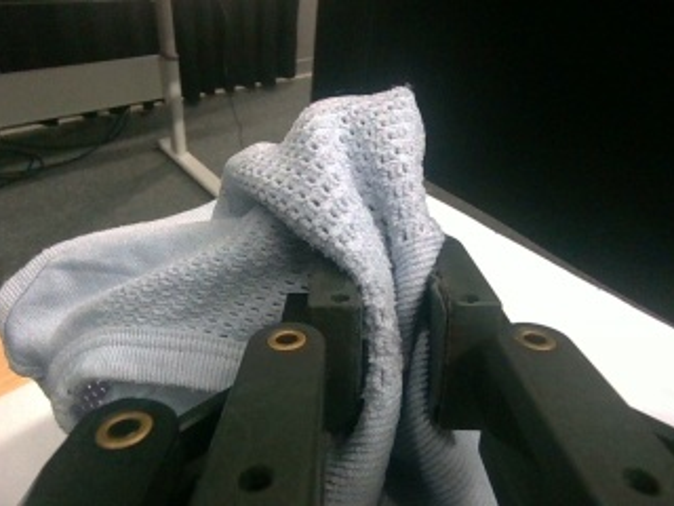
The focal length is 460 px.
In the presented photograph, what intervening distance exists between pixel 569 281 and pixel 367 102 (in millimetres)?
471

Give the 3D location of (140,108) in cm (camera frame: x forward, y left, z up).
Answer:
(209.7, 90.6, 66.5)

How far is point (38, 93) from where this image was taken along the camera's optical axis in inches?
54.67

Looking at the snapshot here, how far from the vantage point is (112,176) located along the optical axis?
65.35 inches

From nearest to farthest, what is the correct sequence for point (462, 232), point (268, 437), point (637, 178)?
point (268, 437)
point (462, 232)
point (637, 178)

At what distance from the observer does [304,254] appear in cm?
9.8

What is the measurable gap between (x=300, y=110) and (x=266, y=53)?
36.4 cm

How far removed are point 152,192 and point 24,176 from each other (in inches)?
17.69

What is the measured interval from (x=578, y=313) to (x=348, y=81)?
1.04m

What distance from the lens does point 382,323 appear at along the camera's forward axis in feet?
0.28

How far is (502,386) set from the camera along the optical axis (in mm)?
66

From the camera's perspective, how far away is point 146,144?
1862 millimetres

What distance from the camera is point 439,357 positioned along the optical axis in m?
0.08

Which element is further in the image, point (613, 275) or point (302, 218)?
point (613, 275)

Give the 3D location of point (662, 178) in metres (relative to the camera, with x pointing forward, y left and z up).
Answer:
(0.739, -0.532, 0.123)

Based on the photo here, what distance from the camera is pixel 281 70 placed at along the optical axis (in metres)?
2.50

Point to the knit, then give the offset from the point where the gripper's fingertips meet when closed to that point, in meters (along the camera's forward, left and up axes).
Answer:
(316,243), offset (-0.025, 0.015, 0.009)

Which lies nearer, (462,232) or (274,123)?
(462,232)
